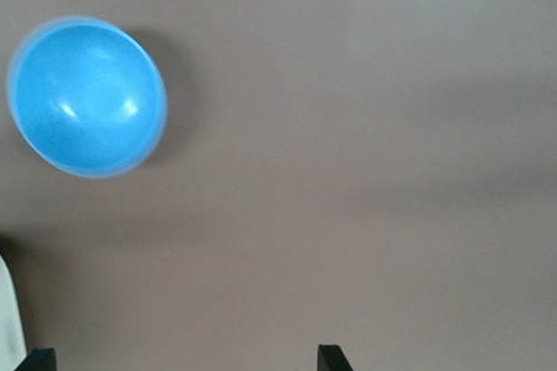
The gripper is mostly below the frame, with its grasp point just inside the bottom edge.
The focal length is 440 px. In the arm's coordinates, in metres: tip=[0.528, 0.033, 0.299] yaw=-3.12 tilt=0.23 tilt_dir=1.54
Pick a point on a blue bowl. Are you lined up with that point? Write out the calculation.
Blue bowl: pixel (85, 91)
Where the gripper would land: (209, 156)
Offset right in the image ~ -0.118 m
Offset up in the image ~ 0.070 m
Image right, in the arm's axes = (cos(yaw), sin(yaw)) = (cos(-3.12), sin(-3.12)) = (-1.000, -0.022)
Image up, in the arm's axes = (-sin(yaw), cos(yaw)) = (0.022, -1.000)
Move = offset right * image right + offset up * image up = -0.118 * (-1.000, -0.022) + 0.070 * (0.022, -1.000) = (0.120, -0.067) m
New position = tip + move = (0.528, 0.033) + (0.120, -0.067) = (0.648, -0.034) m
Distance to move = sqrt(0.120**2 + (-0.067)**2) = 0.137 m
Lined up (within 0.02 m)? 0.137 >= 0.02, so no
